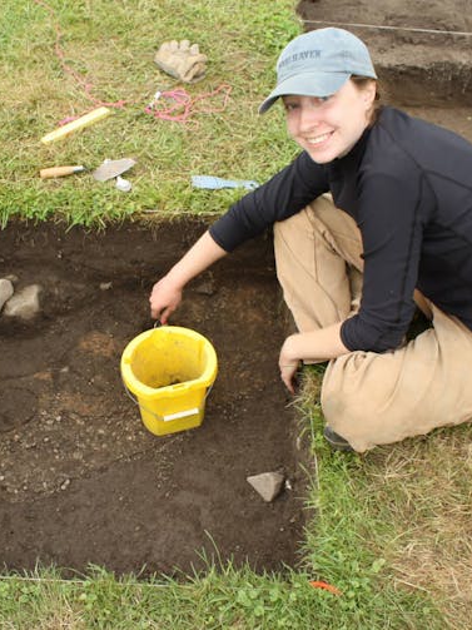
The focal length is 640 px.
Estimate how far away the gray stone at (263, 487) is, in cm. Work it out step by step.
Endpoints: (246, 480), (285, 480)
Actual span ≈ 13.7 cm
Span in the image = 285 − 246 = 39 px
Distance = focal length × actual span ÷ span in the image = 640 × 13.7 ÷ 39 = 224.8 cm
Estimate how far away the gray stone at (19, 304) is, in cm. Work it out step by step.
Endpoints: (3, 308), (40, 308)
Actual span ≈ 15.7 cm
Span in the image = 40 − 3 = 37 px
Distance = focal length × actual span ÷ span in the image = 640 × 15.7 ÷ 37 = 271.6 cm
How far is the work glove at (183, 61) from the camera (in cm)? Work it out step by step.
Endpoints: (154, 61), (207, 61)
Actual span ≈ 27.1 cm
Span in the image = 207 − 154 = 53 px
Distance = focal length × actual span ÷ span in the image = 640 × 27.1 ÷ 53 = 327.2 cm
